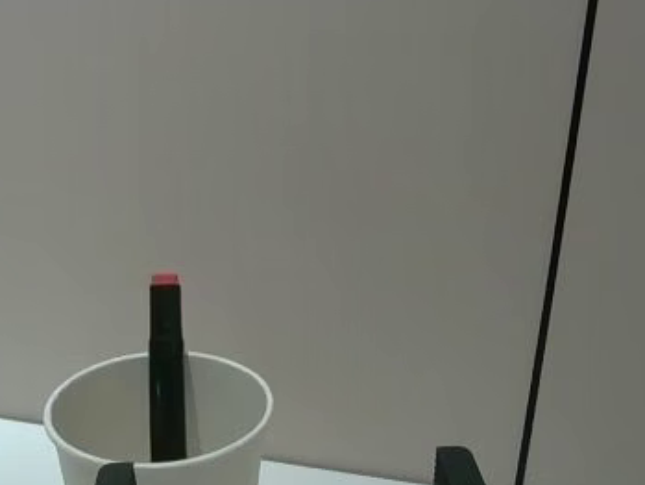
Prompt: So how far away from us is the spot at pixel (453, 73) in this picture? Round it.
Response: about 35 cm

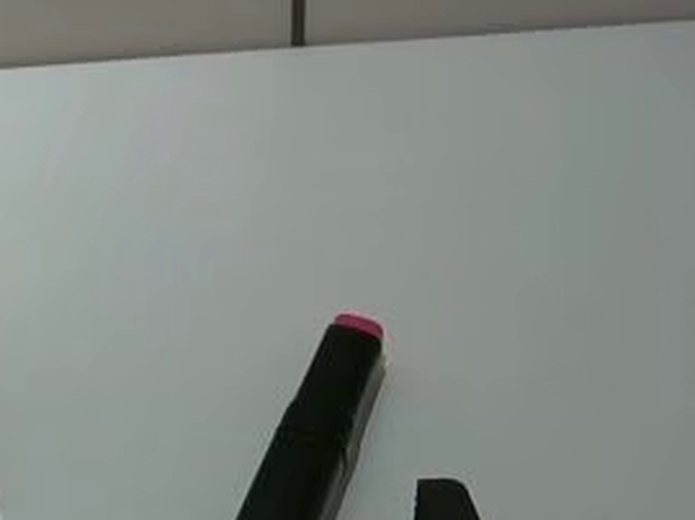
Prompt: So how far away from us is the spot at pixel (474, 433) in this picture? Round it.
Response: about 25 cm

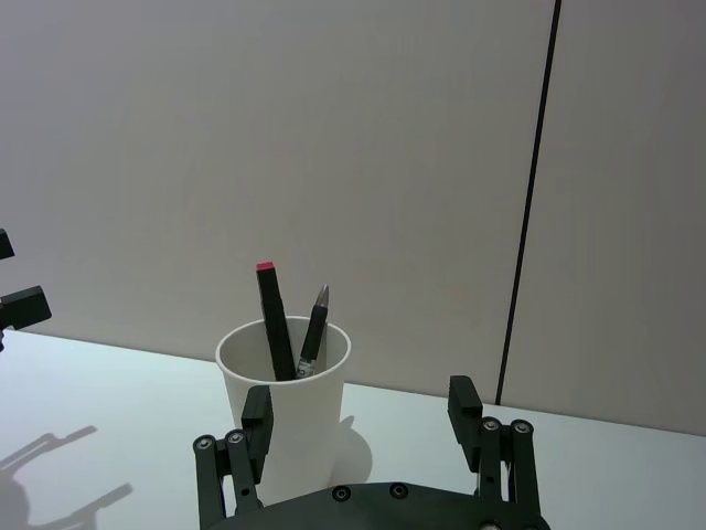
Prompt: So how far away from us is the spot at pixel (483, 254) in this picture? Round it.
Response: about 37 cm

